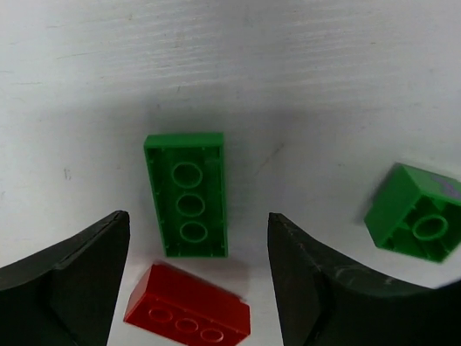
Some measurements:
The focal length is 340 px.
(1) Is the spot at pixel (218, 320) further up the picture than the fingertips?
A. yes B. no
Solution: B
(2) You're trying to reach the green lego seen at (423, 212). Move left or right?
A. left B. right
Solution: B
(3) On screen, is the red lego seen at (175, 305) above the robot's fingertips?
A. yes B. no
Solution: B
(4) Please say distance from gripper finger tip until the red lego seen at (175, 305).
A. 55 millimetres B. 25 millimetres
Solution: A
